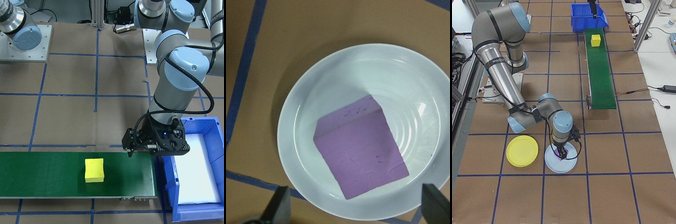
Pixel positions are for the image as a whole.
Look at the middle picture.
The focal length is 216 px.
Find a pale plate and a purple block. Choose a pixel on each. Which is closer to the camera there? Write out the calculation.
Pale plate: pixel (328, 84), depth ≈ 22.0 cm
Purple block: pixel (360, 151), depth ≈ 17.9 cm
Comparison: 17.9 < 22.0
Closer: purple block
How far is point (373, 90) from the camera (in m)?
0.22
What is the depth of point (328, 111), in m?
0.23
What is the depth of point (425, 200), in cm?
14.0
